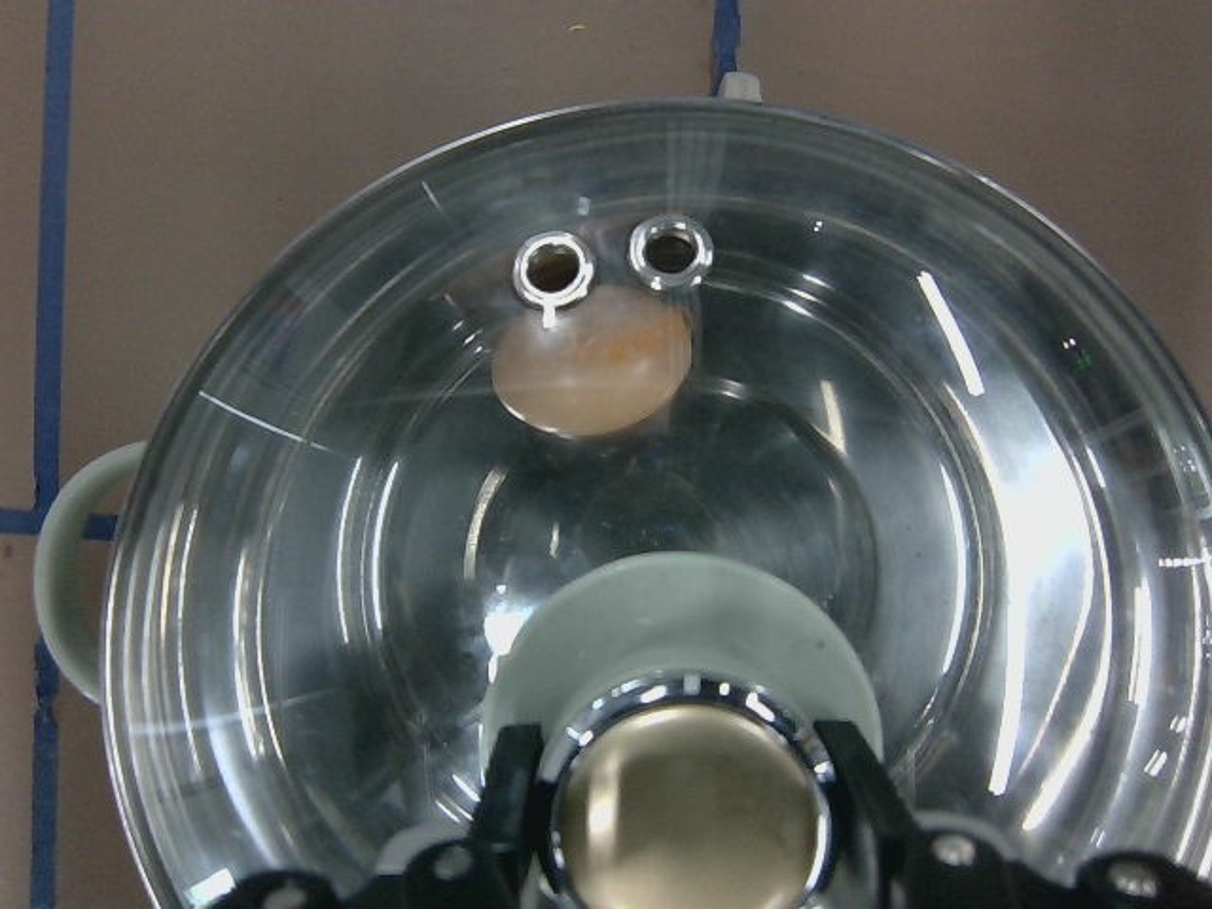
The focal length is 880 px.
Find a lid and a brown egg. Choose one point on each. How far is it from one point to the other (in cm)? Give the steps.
Lid: pixel (777, 345), depth ≈ 24.3 cm
Brown egg: pixel (591, 368), depth ≈ 24.3 cm
Difference across the image ≈ 5.2 cm
Depth difference = 24.3 − 24.3 = 0.0 cm
Straight-line distance = √(difference across the image² + depth difference²) = √(5.2² + 0.0²) = 5.2 cm
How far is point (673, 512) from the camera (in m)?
0.267
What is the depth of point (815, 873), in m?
0.128
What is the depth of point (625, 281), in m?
0.227
